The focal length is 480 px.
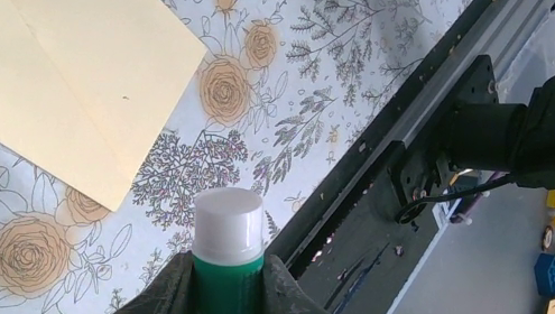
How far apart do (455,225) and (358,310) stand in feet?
0.591

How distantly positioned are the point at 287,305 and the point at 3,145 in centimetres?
17.2

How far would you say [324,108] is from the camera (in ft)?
1.207

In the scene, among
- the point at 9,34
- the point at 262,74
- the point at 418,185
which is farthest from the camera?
the point at 418,185

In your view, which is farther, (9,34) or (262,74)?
(262,74)

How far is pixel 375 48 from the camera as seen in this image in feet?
1.340

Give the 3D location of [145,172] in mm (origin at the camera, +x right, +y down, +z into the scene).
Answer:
(-74, 8, 263)

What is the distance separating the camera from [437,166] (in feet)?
1.526

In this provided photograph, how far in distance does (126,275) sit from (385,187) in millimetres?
251

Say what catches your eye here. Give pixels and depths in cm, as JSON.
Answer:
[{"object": "green glue stick", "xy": [228, 267], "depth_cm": 12.0}]

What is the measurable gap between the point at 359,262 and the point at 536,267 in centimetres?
45.6

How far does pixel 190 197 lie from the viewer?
28.6 centimetres

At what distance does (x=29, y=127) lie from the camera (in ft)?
0.707

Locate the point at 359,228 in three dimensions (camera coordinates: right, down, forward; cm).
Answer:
(6.8, 6.1, 41.0)

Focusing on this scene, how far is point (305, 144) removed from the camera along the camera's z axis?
356 mm

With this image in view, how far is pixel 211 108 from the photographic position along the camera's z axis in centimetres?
29.4

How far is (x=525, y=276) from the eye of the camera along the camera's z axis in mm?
705

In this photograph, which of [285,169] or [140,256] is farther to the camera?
[285,169]
